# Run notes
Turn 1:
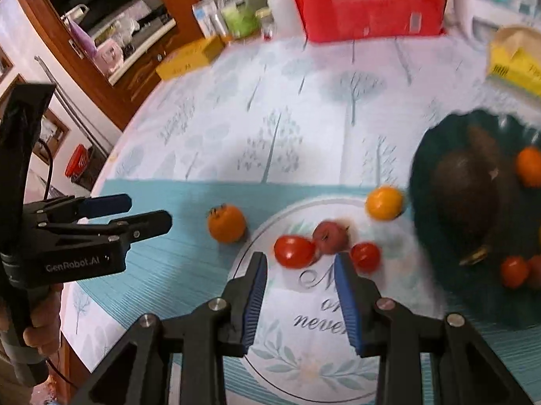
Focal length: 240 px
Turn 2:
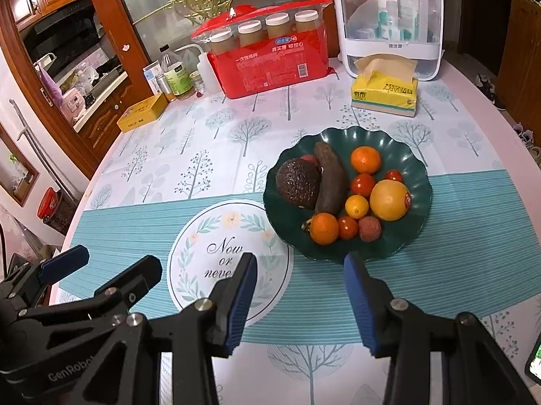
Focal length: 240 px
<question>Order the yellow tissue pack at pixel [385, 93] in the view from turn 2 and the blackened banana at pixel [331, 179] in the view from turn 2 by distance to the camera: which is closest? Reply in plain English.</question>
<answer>The blackened banana sits closer.</answer>
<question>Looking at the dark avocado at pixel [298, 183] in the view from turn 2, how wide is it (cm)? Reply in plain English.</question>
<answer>roughly 6.1cm</answer>
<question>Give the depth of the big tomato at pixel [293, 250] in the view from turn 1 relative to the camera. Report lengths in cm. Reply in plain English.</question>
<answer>Maybe 19.7cm.</answer>
